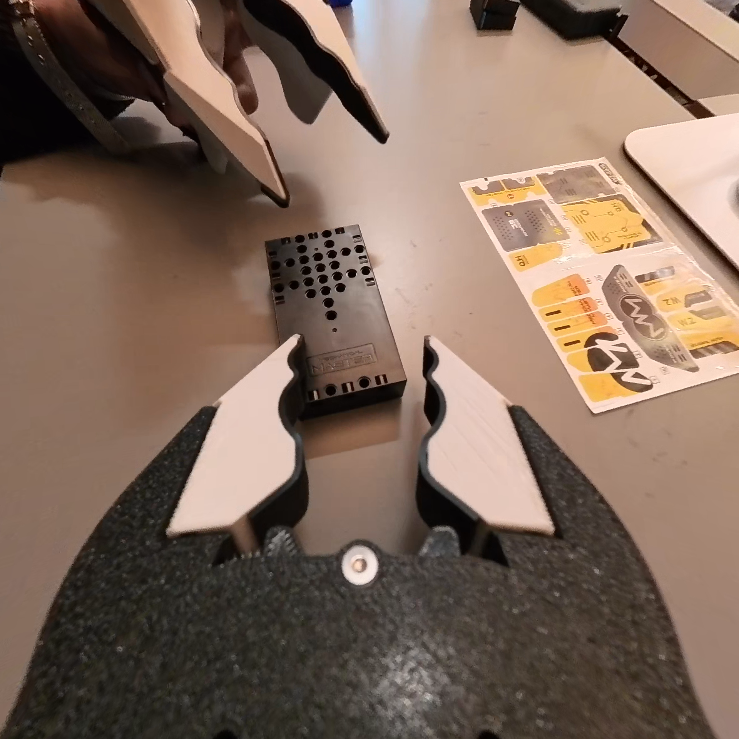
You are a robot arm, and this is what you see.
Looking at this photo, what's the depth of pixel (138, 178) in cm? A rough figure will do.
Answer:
24 centimetres.
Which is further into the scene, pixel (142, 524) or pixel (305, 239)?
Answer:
Pixel (305, 239).
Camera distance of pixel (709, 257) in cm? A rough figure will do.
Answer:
22 centimetres.
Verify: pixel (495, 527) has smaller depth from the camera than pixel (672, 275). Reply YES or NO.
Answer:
YES.
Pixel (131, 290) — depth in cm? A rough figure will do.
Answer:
19 centimetres.
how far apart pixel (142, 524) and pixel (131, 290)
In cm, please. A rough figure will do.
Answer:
19 centimetres.
